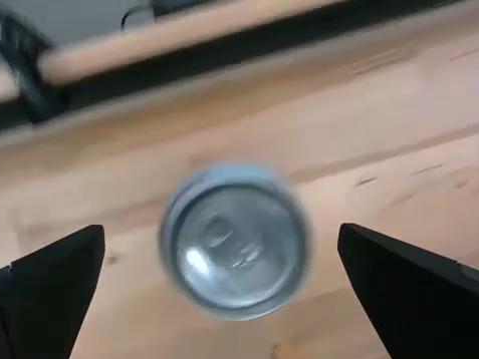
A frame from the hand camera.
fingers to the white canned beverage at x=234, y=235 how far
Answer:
Around 1.4 cm
